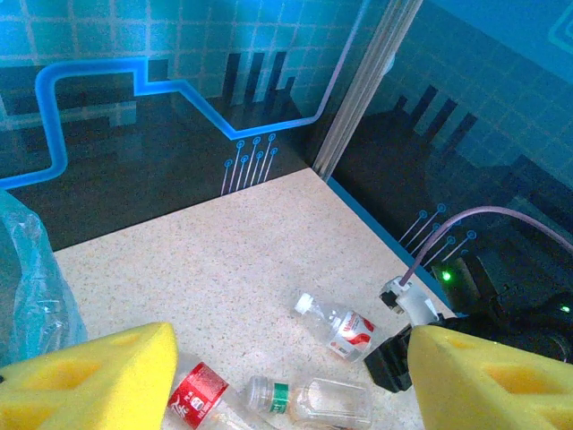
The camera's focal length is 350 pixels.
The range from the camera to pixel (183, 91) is 18.6 inches.
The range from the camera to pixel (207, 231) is 24.9 inches.
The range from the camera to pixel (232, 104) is 21.4 inches.
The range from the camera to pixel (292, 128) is 27.3 inches.
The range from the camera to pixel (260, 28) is 18.7 inches.
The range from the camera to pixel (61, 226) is 19.6 inches.
